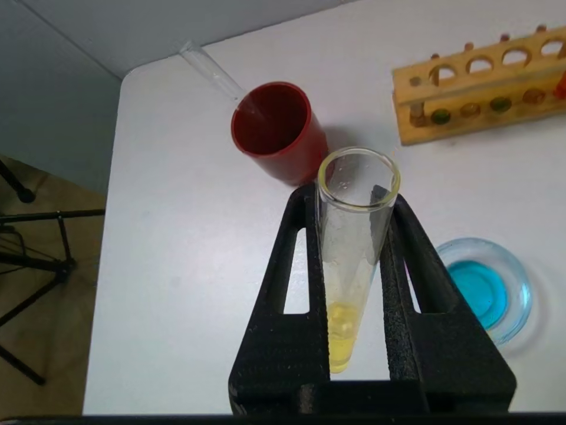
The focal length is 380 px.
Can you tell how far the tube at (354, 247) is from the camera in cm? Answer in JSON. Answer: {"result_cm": 11.1}
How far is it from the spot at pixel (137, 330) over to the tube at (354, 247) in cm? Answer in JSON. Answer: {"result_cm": 41.5}
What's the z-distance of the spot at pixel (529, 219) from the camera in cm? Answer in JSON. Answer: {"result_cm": 33.7}
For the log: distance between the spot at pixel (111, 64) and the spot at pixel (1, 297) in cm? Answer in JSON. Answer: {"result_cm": 154.8}
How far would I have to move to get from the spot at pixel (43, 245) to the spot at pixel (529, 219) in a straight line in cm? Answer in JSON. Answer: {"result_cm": 183.5}
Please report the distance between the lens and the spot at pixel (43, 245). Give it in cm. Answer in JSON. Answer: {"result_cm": 168.6}
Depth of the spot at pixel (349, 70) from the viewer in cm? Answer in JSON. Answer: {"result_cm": 45.9}
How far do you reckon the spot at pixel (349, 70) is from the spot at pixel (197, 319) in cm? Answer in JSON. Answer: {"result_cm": 34.2}
